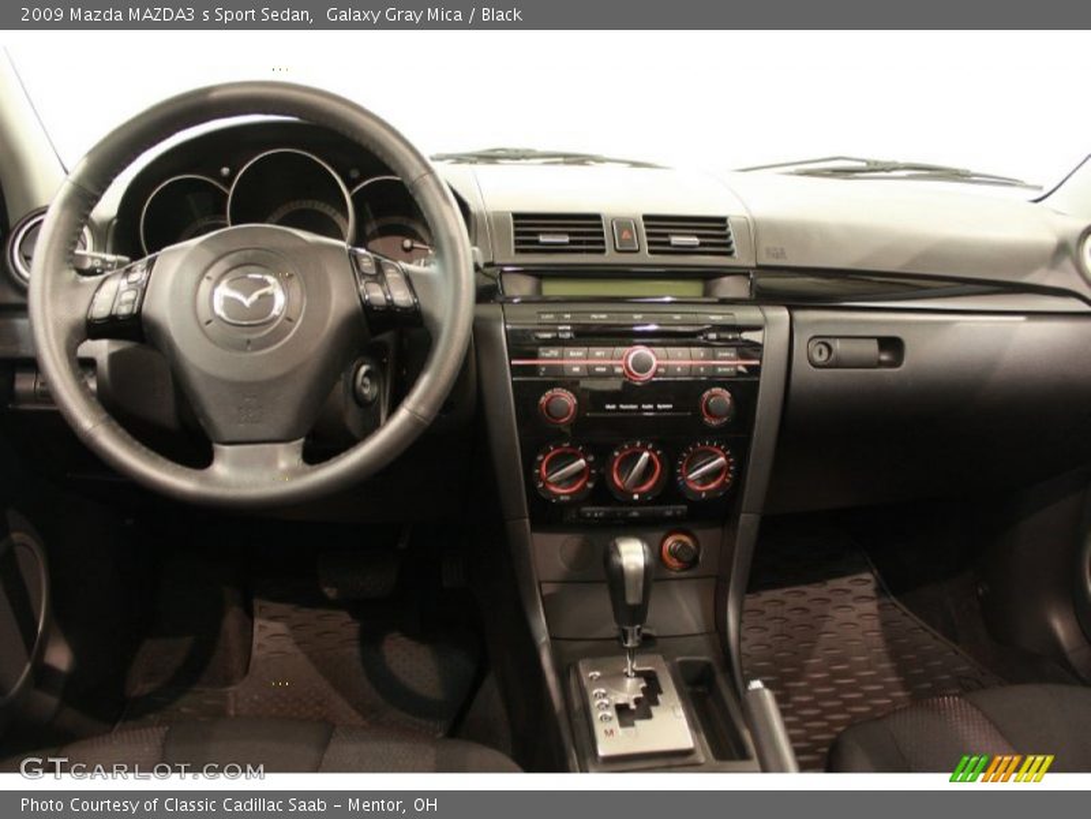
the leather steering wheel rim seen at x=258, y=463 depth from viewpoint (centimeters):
91.2
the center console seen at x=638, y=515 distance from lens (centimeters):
113.9
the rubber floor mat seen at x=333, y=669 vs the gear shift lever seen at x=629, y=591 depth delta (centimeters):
35.6
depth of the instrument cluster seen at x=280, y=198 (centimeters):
110.2
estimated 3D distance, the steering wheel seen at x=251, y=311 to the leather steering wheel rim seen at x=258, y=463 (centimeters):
13.0
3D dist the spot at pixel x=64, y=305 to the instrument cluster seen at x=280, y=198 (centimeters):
27.3
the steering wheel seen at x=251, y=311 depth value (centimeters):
91.5
